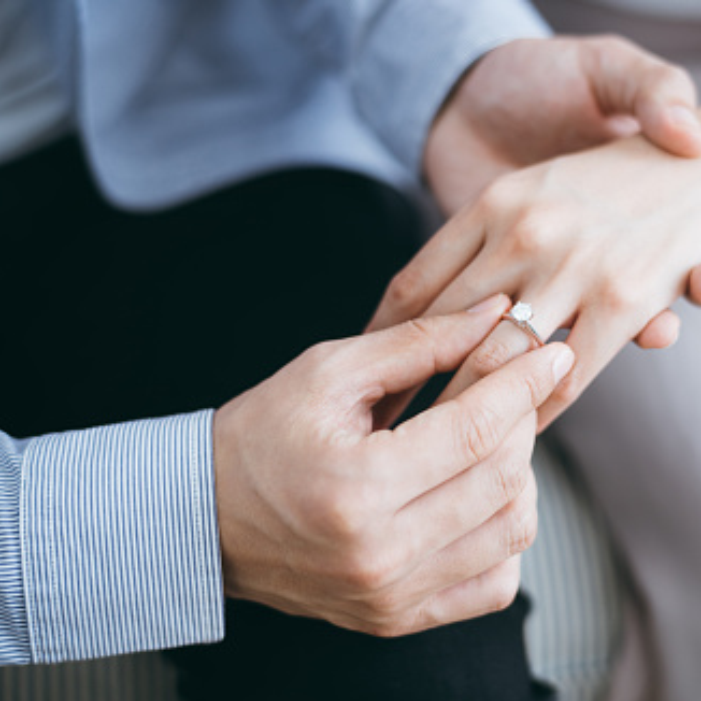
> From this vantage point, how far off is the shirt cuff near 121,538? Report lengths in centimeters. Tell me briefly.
The camera sees the shirt cuff near 121,538 at a depth of 43 cm.
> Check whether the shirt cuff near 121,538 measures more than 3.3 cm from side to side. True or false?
true
